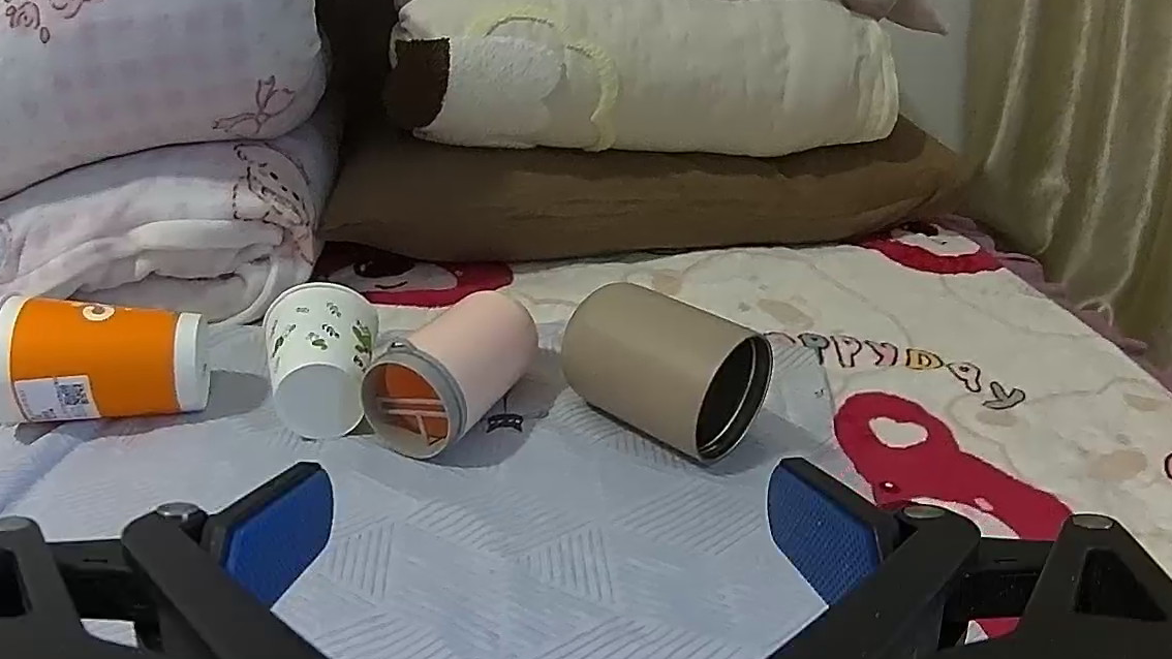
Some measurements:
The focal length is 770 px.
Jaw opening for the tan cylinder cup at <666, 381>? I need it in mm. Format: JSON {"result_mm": 77}
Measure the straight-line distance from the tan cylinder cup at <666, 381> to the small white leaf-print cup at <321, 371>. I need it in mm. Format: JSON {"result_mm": 184}
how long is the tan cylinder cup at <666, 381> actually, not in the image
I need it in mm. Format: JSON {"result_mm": 120}
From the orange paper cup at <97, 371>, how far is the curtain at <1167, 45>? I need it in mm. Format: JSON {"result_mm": 1219}
